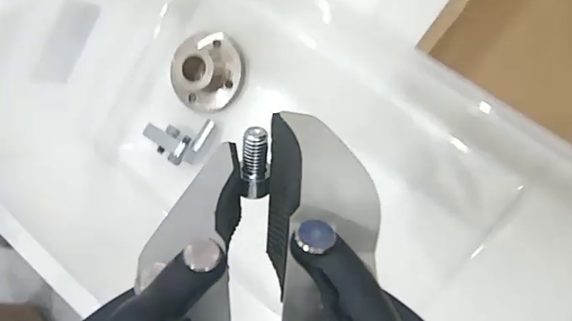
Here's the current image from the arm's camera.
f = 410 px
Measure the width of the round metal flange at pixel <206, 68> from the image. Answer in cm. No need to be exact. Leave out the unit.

5

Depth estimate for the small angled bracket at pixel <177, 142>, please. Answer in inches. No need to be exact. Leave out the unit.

11

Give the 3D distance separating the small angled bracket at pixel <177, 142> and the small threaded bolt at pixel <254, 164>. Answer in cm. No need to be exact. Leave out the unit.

18

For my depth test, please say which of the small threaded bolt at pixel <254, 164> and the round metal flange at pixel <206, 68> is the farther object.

round metal flange

